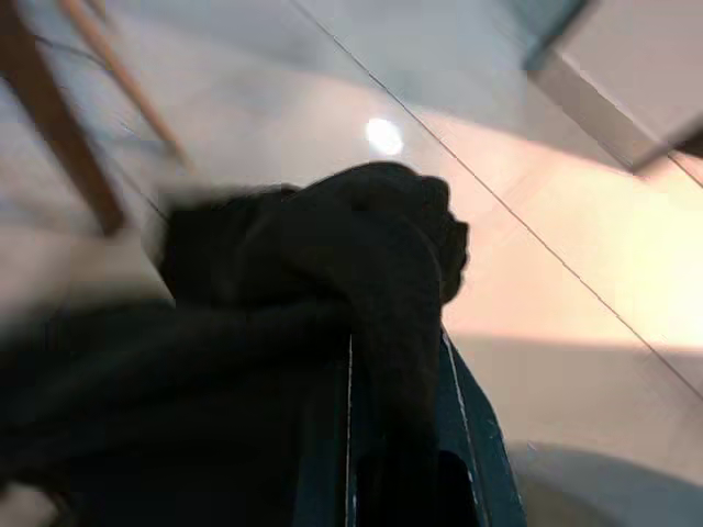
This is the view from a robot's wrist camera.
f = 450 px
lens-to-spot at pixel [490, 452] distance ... 6.4 cm
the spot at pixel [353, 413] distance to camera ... 6.8 cm
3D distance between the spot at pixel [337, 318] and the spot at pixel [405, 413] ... 2.5 cm
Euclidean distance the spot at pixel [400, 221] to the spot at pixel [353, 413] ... 3.9 cm
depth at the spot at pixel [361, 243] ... 8.4 cm
